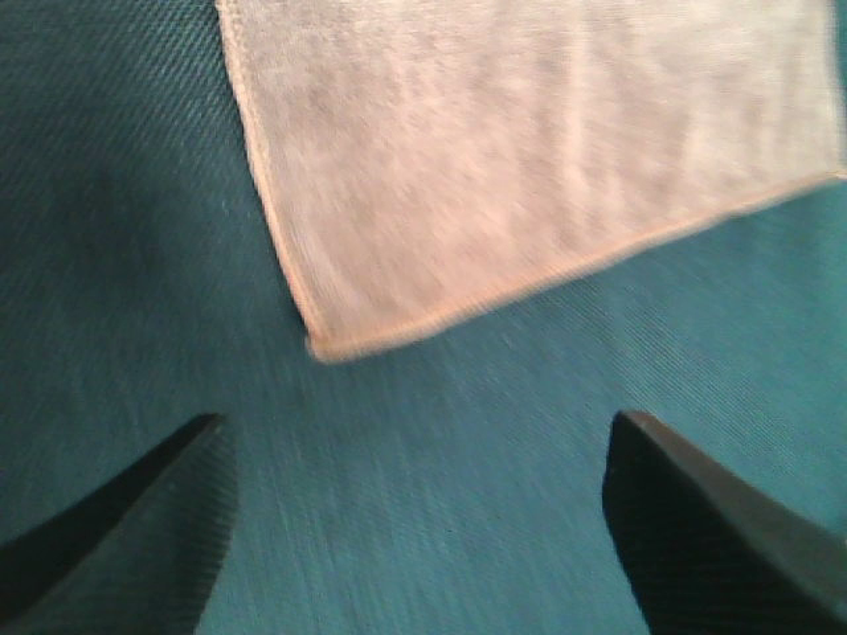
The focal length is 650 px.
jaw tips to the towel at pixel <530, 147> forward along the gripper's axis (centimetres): 14.0
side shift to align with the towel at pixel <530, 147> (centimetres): right by 4.2
